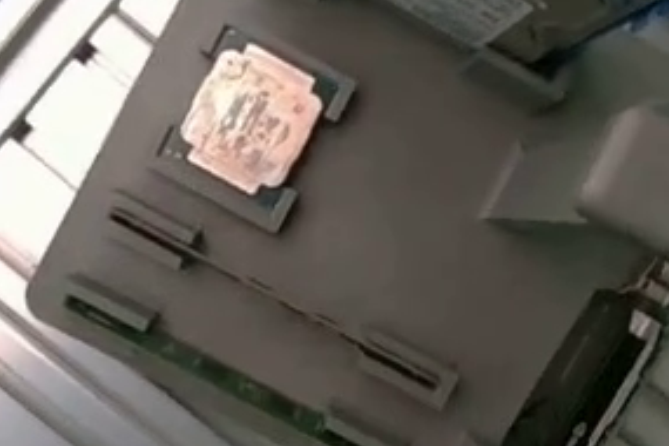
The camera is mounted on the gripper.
The upright expansion card is placed, relative to the ram, to the right in this shot.
The grey tray at pixel <468, 245>, as compared with the processor chip, is found further to the right in the image.
Vertical direction of the grey tray at pixel <468, 245> from the processor chip in the frame: down
Toward the processor chip, the ram must move in the image in this vertical direction: up.
